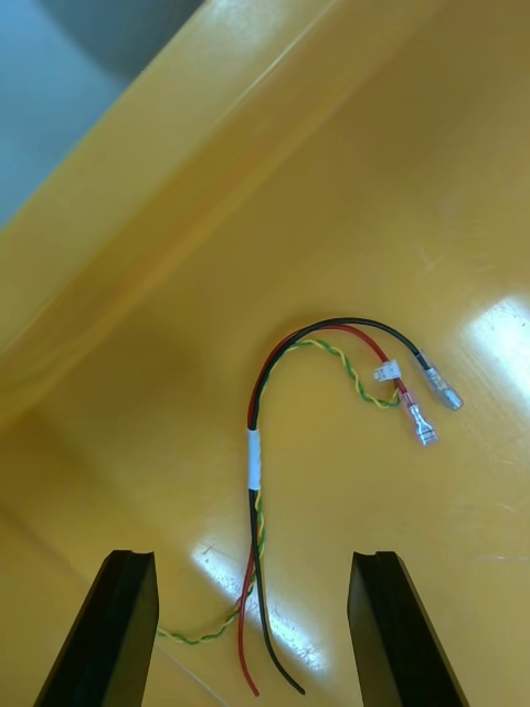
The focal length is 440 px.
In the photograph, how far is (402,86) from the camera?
0.128 metres

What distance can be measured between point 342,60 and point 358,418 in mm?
113

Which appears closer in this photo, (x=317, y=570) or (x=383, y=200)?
(x=383, y=200)

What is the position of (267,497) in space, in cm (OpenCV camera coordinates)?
(0.5, 5.4, 16.3)

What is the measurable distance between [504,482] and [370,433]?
53 millimetres

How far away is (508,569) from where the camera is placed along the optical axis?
0.545 feet

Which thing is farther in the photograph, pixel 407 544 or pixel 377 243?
pixel 407 544

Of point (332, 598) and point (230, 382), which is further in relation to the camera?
point (332, 598)

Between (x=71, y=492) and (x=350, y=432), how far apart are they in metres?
0.108

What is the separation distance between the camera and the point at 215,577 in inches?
6.79

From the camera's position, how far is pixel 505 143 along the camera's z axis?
130 millimetres

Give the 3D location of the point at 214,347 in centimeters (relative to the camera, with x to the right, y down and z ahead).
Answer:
(-1.4, -0.2, 15.0)

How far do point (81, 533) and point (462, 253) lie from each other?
0.565 ft

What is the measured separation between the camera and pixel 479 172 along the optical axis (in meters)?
0.132

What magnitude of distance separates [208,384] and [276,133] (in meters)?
0.084

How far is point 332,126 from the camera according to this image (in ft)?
0.430

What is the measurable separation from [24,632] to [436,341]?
0.178 meters

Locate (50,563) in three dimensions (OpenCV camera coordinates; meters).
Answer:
(-0.082, 0.084, 0.172)

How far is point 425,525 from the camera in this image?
0.163 metres

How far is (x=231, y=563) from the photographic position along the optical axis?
6.71 inches

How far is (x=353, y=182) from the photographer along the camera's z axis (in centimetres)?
13.5
